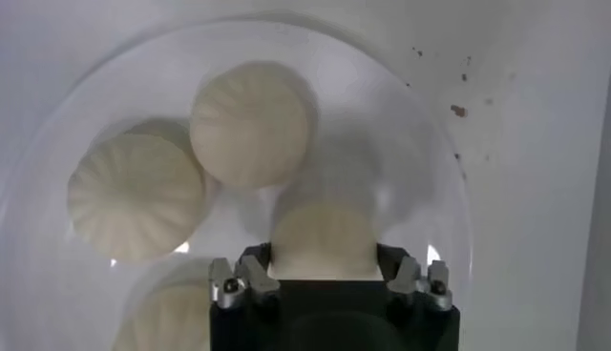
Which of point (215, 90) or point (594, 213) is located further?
point (594, 213)

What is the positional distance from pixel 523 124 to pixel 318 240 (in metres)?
0.211

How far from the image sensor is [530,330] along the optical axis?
0.896ft

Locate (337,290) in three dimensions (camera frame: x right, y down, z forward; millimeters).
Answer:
(14, 57, 156)

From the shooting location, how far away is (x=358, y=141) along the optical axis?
24.0 cm

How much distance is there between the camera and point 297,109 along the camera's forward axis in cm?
22.0

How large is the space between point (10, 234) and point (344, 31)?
0.266 meters

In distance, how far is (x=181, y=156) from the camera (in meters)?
0.204

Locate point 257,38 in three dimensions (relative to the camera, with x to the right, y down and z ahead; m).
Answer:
(-0.036, -0.096, 0.216)

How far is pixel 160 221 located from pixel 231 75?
0.351ft

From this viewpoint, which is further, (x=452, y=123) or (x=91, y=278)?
(x=452, y=123)

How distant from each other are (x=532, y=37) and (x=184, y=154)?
0.311 meters

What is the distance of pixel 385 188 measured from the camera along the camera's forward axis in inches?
9.61

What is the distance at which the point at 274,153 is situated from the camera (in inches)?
8.47

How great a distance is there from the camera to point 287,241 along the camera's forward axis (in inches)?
8.98

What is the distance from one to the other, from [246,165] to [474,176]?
19.1cm

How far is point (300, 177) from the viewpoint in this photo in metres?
0.236

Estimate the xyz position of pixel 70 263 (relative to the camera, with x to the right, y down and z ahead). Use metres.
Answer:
(-0.157, 0.057, 0.204)

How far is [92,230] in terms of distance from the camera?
0.616ft

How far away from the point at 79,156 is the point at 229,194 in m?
0.098

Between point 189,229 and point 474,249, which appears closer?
point 189,229
